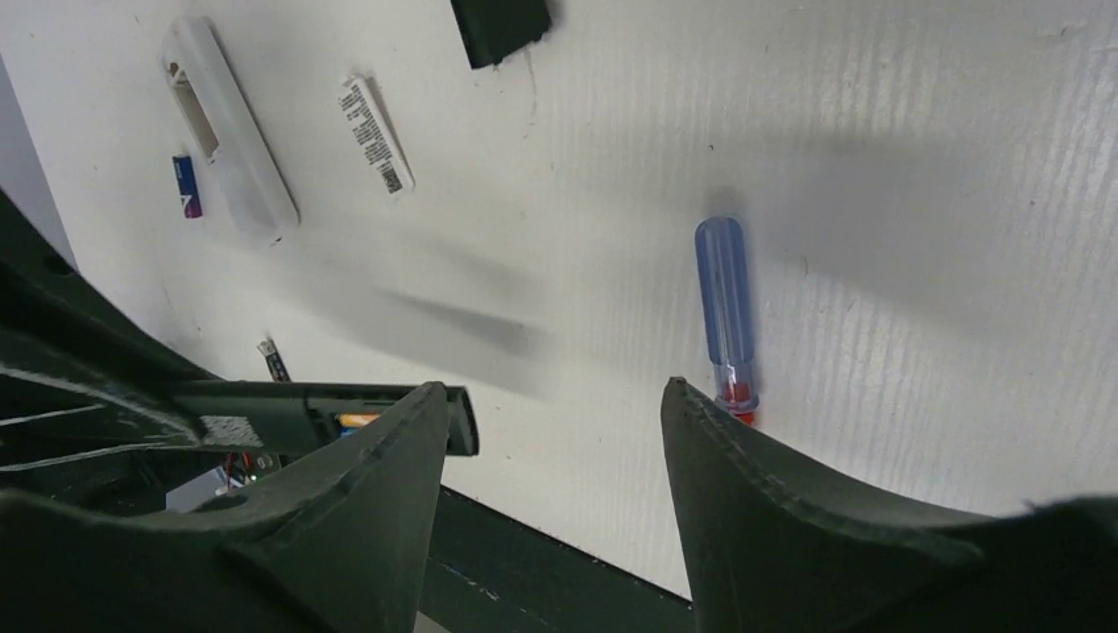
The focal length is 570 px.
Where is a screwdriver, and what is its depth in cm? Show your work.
Location: (720, 236)
Edge pixels: (706, 323), (751, 319)
Apparent size = sqrt((751 - 706)**2 + (323 - 319)**2) = 45 px
Physical size ~ 1.6 cm
Depth = focal length * physical size / apparent size = 570 * 1.6 / 45 = 20.3 cm
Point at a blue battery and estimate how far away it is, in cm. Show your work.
Location: (183, 168)
Edge pixels: (181, 156), (193, 218)
Apparent size = sqrt((193 - 181)**2 + (218 - 156)**2) = 63 px
Physical size ~ 4.2 cm
Depth = focal length * physical size / apparent size = 570 * 4.2 / 63 = 38.0 cm
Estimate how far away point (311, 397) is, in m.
0.215
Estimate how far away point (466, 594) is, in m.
0.377
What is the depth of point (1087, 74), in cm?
13.7
